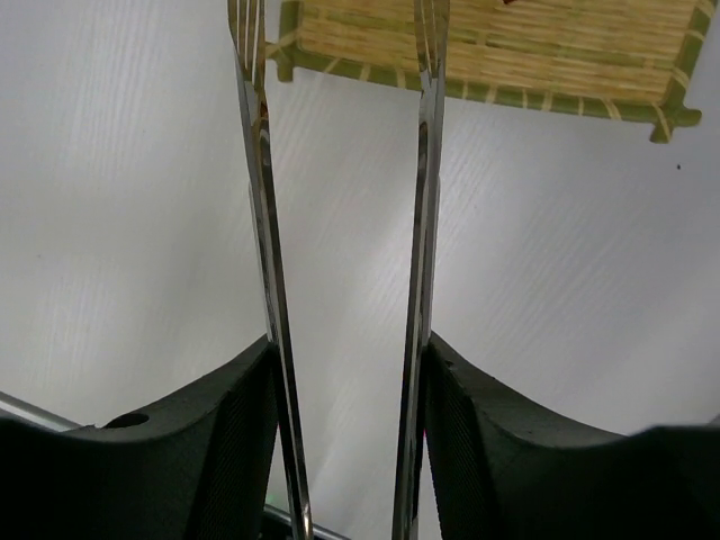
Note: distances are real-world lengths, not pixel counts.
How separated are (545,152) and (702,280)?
137 mm

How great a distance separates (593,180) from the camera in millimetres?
260

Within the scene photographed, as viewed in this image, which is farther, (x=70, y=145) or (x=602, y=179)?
(x=70, y=145)

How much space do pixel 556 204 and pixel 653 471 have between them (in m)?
0.259

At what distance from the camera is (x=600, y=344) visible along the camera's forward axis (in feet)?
1.006

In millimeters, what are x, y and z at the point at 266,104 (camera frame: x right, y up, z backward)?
(-55, 100, -259)

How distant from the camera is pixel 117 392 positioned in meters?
0.371

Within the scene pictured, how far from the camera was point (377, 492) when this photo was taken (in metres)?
0.392

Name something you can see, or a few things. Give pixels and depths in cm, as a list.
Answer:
- mat [495, 56]: 23.2 cm

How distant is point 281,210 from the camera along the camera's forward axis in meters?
0.287

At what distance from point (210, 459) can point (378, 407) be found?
293mm

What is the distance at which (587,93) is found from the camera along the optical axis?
0.752 ft

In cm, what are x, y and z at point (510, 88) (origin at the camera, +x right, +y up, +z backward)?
(8.1, 10.0, -23.6)

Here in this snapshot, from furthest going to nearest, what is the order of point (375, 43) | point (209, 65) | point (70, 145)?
point (70, 145) > point (209, 65) > point (375, 43)

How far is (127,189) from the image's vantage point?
0.291m

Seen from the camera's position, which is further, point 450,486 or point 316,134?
point 316,134

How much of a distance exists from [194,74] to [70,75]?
78 millimetres

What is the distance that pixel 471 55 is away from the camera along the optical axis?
0.232m
